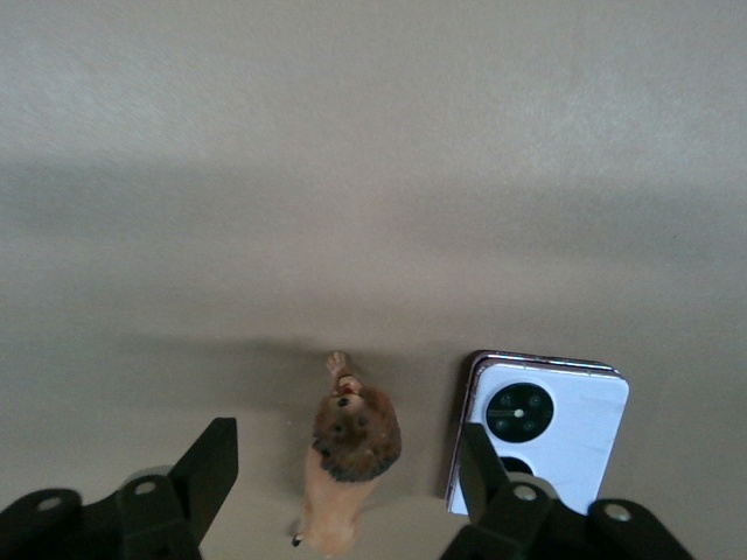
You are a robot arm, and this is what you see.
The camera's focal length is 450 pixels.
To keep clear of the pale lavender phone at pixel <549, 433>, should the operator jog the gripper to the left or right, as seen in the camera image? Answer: Left
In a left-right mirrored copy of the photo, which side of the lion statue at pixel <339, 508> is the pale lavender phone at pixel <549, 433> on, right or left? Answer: Left
